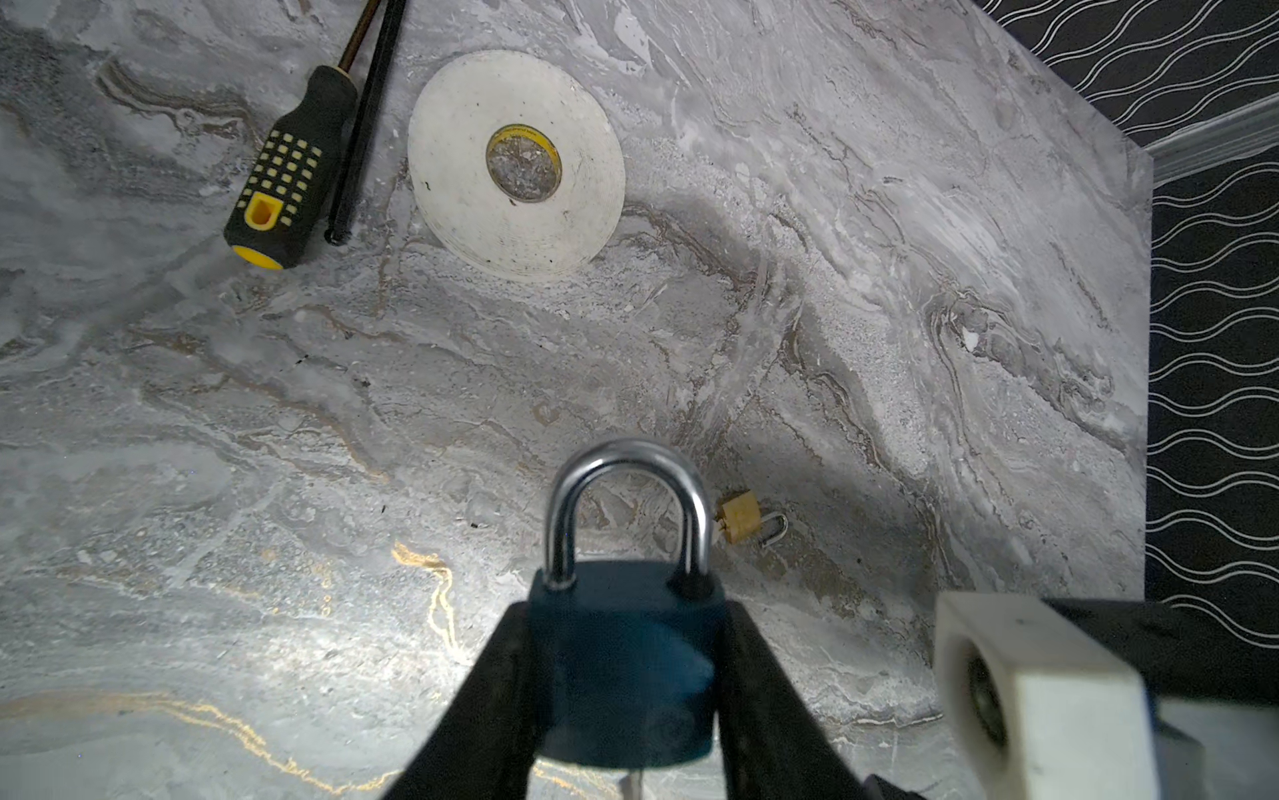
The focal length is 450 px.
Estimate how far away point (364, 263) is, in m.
0.223
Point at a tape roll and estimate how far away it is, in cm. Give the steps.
Pixel: (517, 168)
Opposite edges: (516, 52), (516, 279)
Size in pixels = 279 − 52 = 227 px
Actual size ≈ 12.0 cm
Distance = focal length × actual size ÷ size in pixels = 450 × 12.0 ÷ 227 = 23.8 cm
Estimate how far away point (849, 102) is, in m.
0.358
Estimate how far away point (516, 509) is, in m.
0.239
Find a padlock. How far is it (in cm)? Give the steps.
Pixel: (623, 623)
Opposite edges: (529, 603), (724, 603)
Size in pixels = 724 − 529 = 195 px
Actual size ≈ 3.6 cm
Distance = focal length × actual size ÷ size in pixels = 450 × 3.6 ÷ 195 = 8.3 cm
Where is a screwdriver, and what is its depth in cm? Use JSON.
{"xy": [295, 168], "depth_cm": 19.3}
